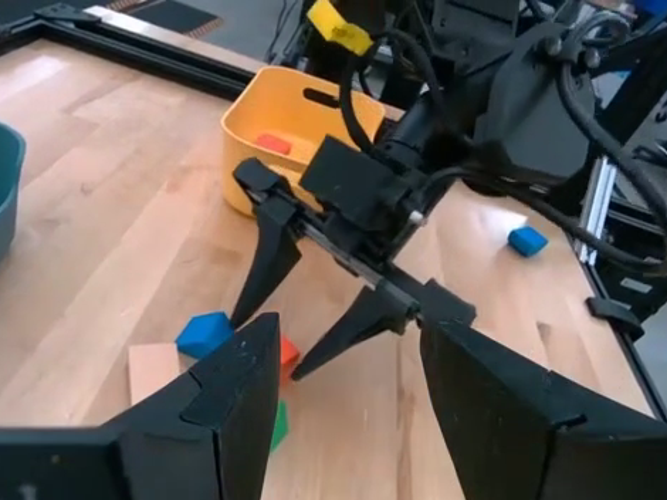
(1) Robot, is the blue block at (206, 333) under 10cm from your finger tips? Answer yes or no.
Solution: No.
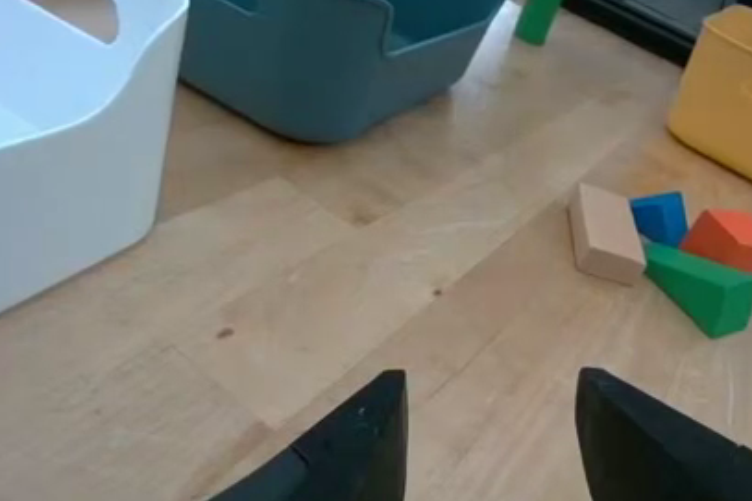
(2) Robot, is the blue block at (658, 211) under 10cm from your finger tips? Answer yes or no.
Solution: No.
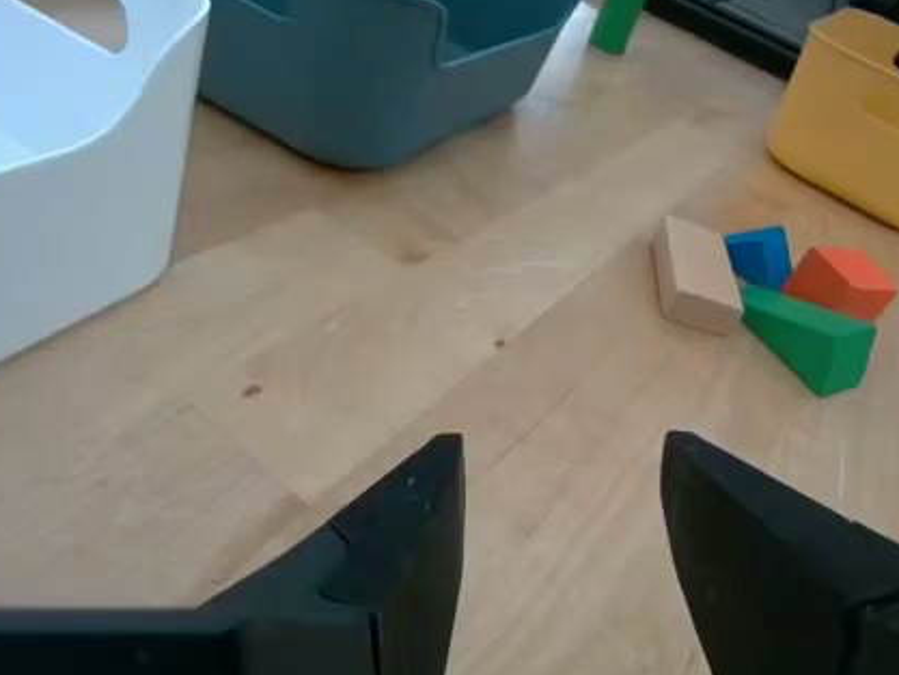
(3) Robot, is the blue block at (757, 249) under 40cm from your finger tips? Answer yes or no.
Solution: Yes.
